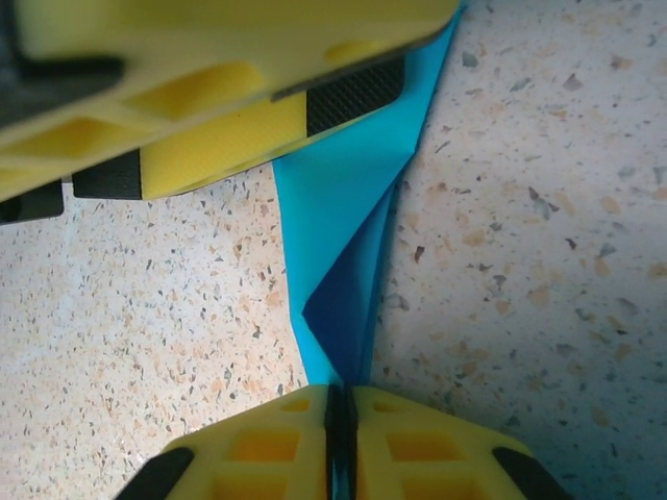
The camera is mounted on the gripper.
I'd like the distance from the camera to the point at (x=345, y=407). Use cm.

9.2 cm.

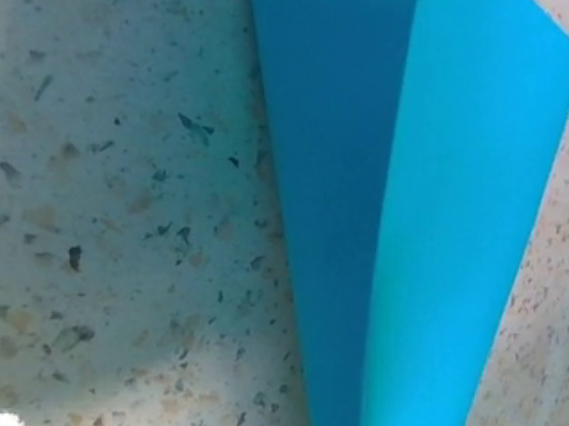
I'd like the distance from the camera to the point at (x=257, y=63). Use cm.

11.3 cm.

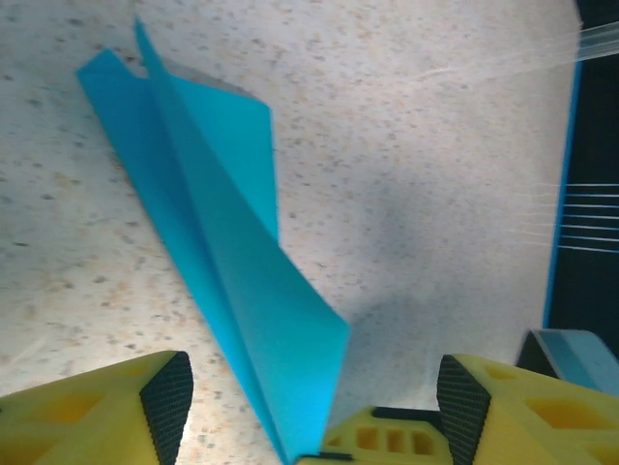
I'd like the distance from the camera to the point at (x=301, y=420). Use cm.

14.0 cm.

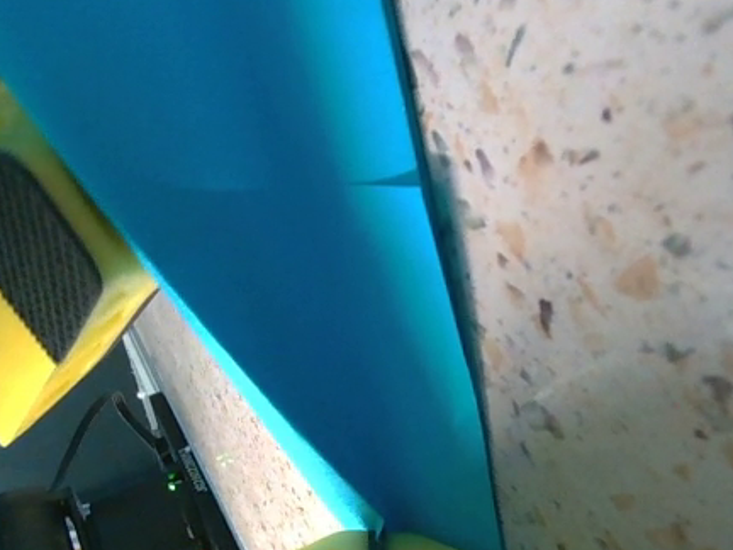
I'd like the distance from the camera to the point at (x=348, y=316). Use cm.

8.6 cm.

